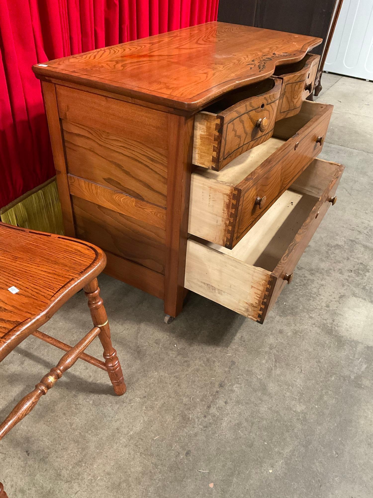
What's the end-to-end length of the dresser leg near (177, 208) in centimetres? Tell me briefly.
63cm, roughly.
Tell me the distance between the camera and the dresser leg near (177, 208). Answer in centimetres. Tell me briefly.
The depth is 175cm.
